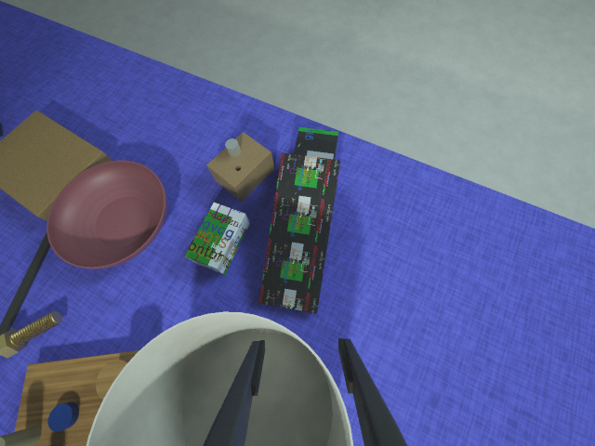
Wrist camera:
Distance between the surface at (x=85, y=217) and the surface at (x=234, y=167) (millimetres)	207
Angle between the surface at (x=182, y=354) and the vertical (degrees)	1
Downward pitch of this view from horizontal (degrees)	68
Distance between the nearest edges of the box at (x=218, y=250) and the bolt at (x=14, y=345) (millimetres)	156
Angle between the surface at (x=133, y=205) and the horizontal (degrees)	0
